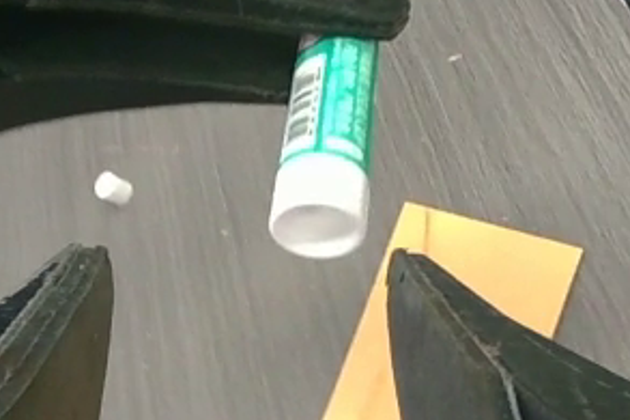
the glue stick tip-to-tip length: 5.0 cm
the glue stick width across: 1.8 cm
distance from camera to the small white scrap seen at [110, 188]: 65.6 cm
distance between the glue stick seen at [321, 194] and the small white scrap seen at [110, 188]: 51.1 cm
